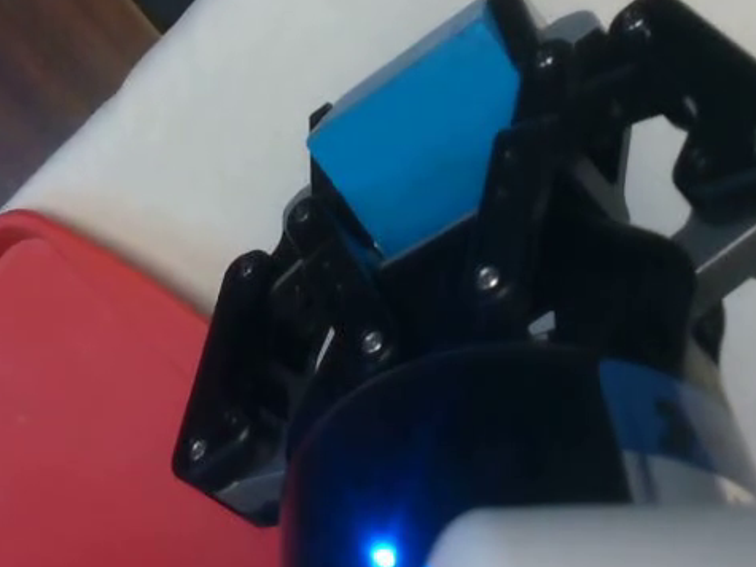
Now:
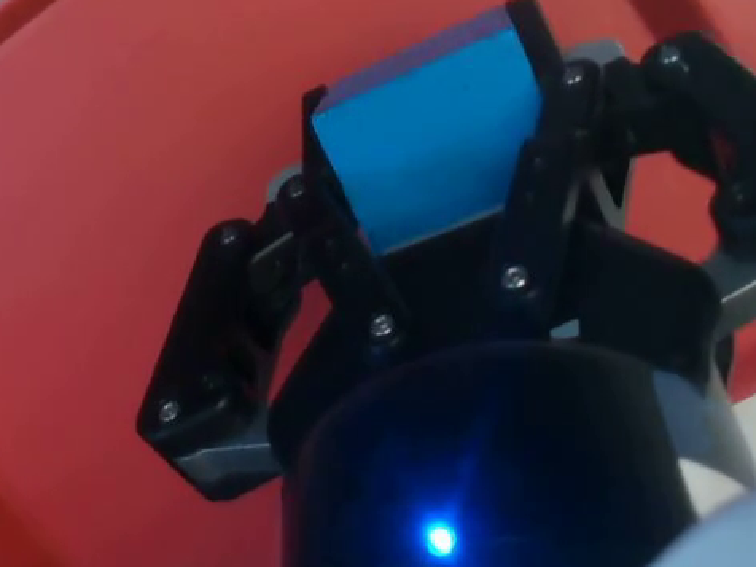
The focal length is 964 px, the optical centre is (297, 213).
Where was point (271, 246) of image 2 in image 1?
moved
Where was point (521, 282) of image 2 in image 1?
moved
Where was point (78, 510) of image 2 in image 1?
out of view
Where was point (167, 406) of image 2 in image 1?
moved
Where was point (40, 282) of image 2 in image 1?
out of view
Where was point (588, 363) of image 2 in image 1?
on the gripper
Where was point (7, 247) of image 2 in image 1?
out of view
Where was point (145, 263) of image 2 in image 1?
out of view
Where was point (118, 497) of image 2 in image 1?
out of view
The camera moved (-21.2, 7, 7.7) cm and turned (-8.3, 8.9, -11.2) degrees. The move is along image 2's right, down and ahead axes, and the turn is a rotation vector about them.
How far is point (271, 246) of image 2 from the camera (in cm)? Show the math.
Match in image 1: it moved, so can't triangulate
Depth by eye ≈ 19.4 cm
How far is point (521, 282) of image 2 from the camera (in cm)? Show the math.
Match in image 1: it moved, so can't triangulate
Depth by eye ≈ 14.2 cm
